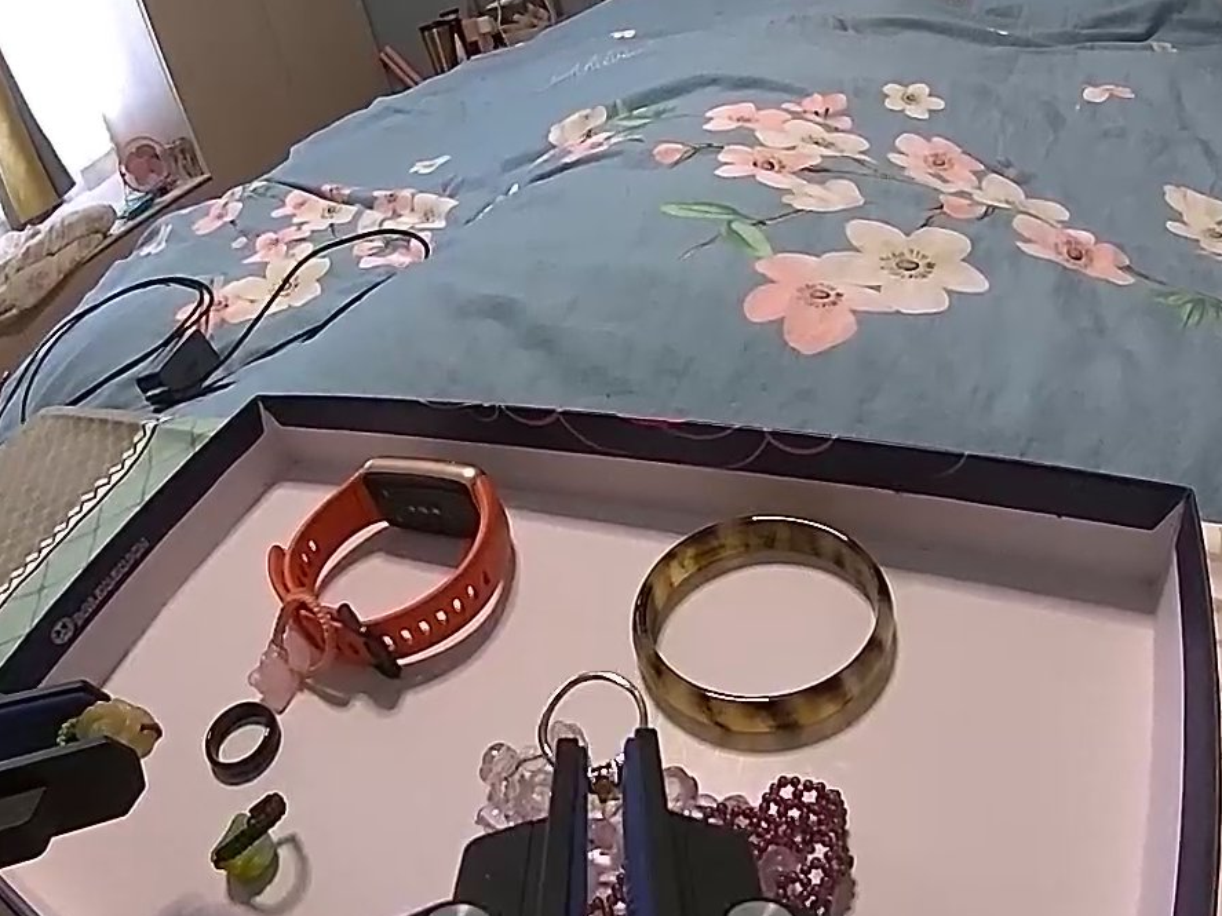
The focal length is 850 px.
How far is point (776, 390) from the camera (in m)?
0.390
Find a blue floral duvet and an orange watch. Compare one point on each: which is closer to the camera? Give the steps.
Blue floral duvet: pixel (1017, 189), depth: about 55.1 cm
Orange watch: pixel (397, 493), depth: about 24.5 cm
Depths: 24.5 < 55.1
Answer: orange watch
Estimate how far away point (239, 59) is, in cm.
206.7
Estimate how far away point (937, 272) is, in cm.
43.5
